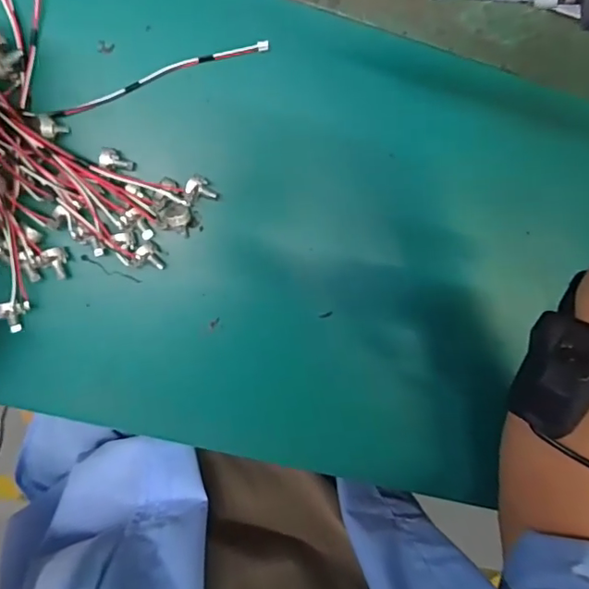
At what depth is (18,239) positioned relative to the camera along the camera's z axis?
30.5 centimetres

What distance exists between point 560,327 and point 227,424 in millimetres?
240

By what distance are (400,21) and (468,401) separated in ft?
0.883

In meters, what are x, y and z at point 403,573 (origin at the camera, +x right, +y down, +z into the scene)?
(0.068, 0.175, 0.340)

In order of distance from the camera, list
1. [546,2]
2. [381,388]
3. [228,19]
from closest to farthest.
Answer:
1. [546,2]
2. [228,19]
3. [381,388]

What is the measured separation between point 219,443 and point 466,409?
181mm

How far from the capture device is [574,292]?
0.886ft

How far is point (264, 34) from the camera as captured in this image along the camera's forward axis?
1.099 ft

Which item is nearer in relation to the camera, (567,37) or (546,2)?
(546,2)

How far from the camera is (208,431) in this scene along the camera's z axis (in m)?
0.381

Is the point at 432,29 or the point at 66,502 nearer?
the point at 432,29

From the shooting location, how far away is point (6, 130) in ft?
0.952

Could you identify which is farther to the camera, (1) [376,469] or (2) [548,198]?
(1) [376,469]

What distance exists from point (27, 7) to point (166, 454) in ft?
1.073

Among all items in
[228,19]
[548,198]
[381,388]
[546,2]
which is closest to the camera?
[546,2]

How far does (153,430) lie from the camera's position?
366 mm

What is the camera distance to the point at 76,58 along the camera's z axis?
1.030 ft

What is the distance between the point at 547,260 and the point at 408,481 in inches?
7.47

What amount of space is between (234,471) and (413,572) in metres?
0.166

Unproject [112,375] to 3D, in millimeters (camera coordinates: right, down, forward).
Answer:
(-125, 55, 353)

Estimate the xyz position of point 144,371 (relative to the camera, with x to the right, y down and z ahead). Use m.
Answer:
(-0.106, 0.054, 0.365)

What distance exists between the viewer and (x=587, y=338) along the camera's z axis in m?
0.229

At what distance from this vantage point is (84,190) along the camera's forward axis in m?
0.304
